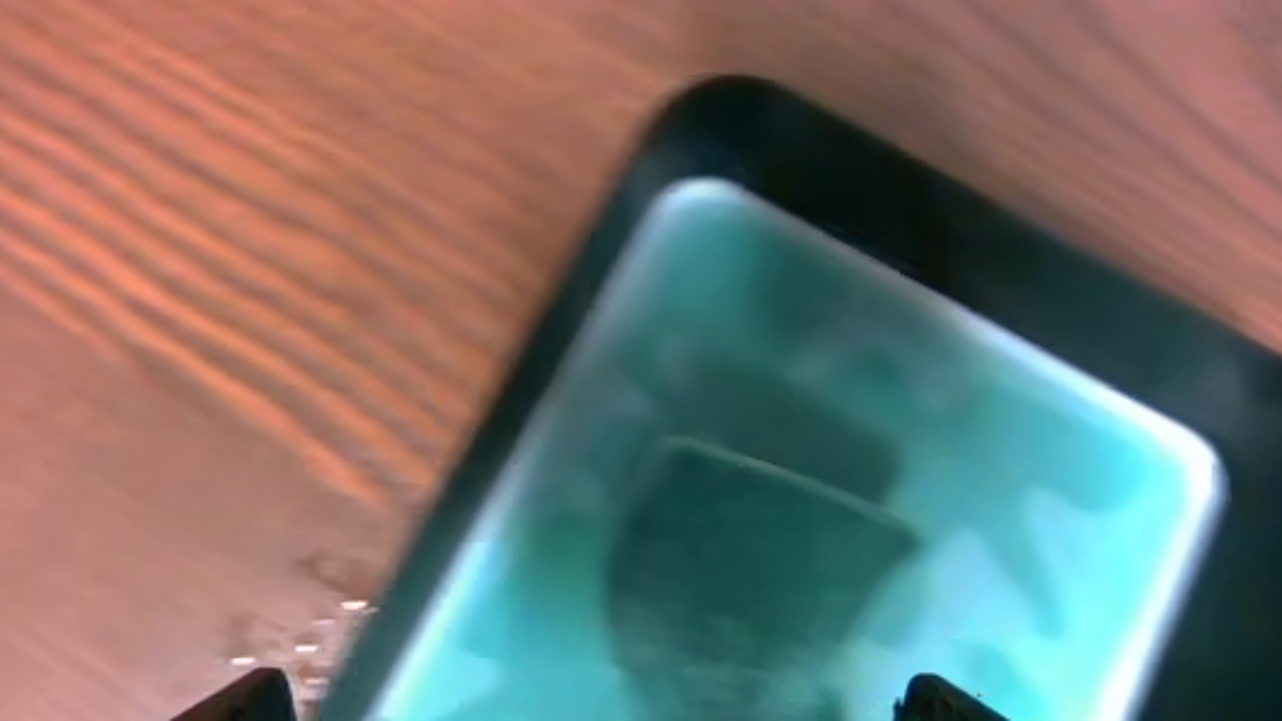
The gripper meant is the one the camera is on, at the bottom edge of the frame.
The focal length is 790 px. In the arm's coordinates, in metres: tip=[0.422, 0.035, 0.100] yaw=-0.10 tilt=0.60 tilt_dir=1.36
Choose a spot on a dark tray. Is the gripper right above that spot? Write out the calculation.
Dark tray: at (738, 131)
Going straight down, the gripper lands at: (559, 629)
Gap right in the image ≈ 0.040 m
Gap up in the image ≈ 0.121 m
Image right, in the arm's axes = (cos(yaw), sin(yaw)) = (cos(-0.10), sin(-0.10)) = (0.995, -0.100)
Image up, in the arm's axes = (-sin(yaw), cos(yaw)) = (0.100, 0.995)
Move = gap right × image right + gap up × image up = 0.040 × (0.995, -0.100) + 0.121 × (0.100, 0.995) = (0.052, 0.116) m
Goal = tip + move = (0.422, 0.035) + (0.052, 0.116) = (0.474, 0.151) m
Length of the move = √(0.052² + 0.116²) = 0.127 m
Lined up (within 0.02 m)? 0.127 ≥ 0.02, so no
